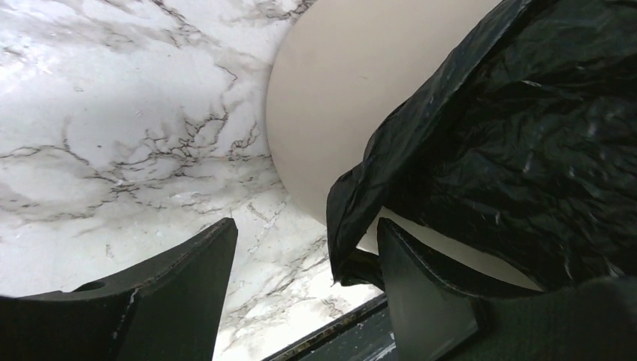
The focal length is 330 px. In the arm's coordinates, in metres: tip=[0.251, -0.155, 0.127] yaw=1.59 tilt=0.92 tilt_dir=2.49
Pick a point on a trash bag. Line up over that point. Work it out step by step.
Trash bag: at (498, 162)
Spot straight below the gripper: (211, 186)
Gap right in the picture ≈ 0.017 m
Gap up in the picture ≈ 0.035 m
Picture right, in the arm's axes = (cos(yaw), sin(yaw)) = (cos(1.59), sin(1.59)) = (-0.019, 1.000)
Picture up, in the arm's axes = (-sin(yaw), cos(yaw)) = (-1.000, -0.019)
Move = gap right × picture right + gap up × picture up = 0.017 × (-0.019, 1.000) + 0.035 × (-1.000, -0.019) = (-0.035, 0.016) m
Goal = tip + move = (0.251, -0.155) + (-0.035, 0.016) = (0.216, -0.139) m
Distance to move = √((-0.035)² + 0.016²) = 0.038 m
Lined up before the move (within 0.02 m)? 0.038 ≥ 0.02, so no
